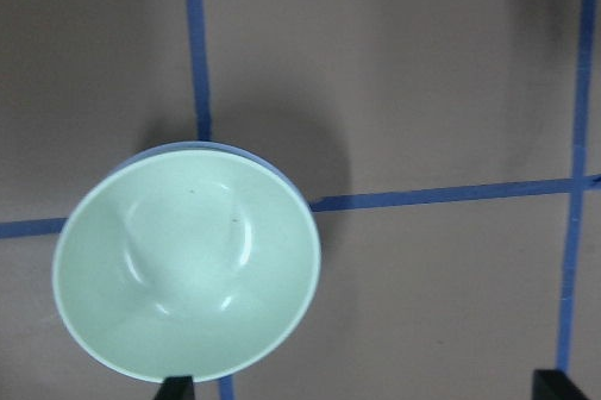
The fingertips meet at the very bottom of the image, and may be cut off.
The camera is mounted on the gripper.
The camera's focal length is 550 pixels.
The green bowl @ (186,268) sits 244 millimetres from the gripper's fingertips.
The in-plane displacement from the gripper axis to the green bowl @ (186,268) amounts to 104 millimetres left and 24 millimetres down.
